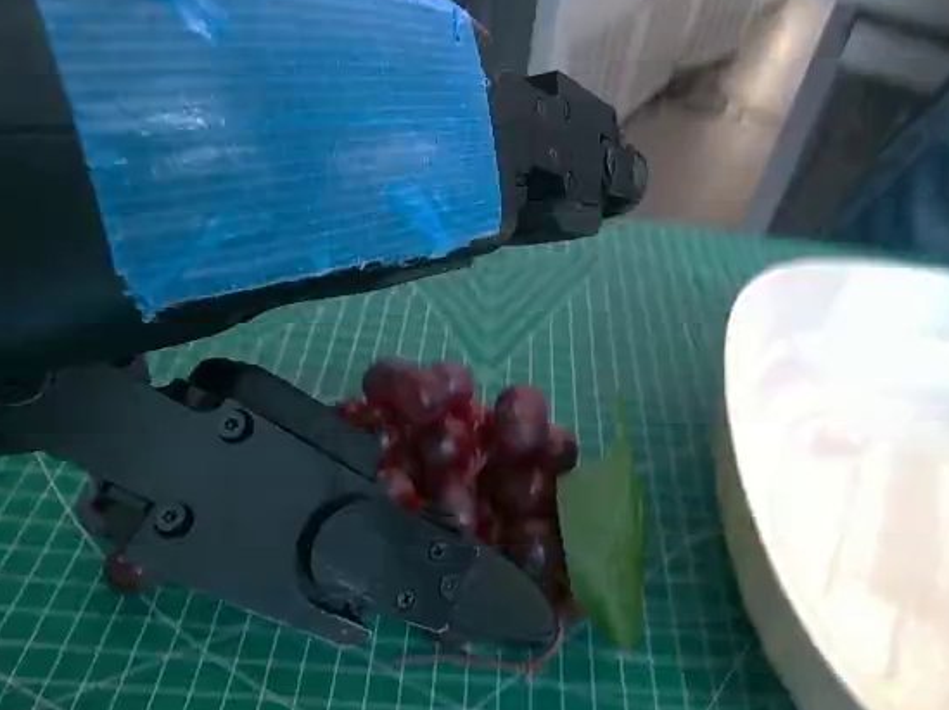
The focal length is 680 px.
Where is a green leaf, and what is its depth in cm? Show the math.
Pixel: (602, 508)
Opposite edges: (596, 462), (614, 641)
Apparent size = sqrt((614 - 596)^2 + (641 - 462)^2) = 180 px
Actual size ≈ 5.1 cm
Depth = focal length * actual size / apparent size = 680 * 5.1 / 180 = 19.3 cm
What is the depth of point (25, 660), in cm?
19.2
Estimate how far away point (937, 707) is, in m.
0.22
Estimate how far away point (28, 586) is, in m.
0.21
